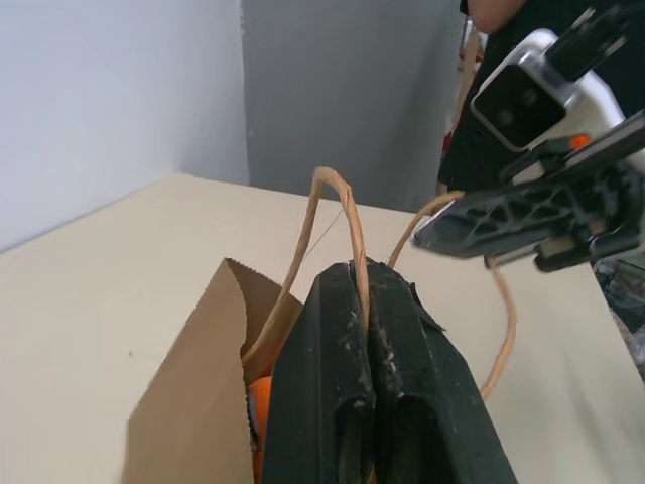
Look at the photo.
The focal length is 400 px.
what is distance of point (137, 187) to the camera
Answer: 0.75 m
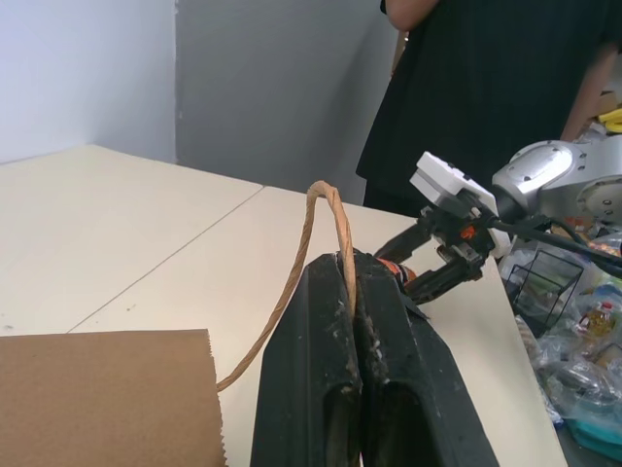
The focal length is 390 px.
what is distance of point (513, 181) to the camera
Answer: 0.31 m
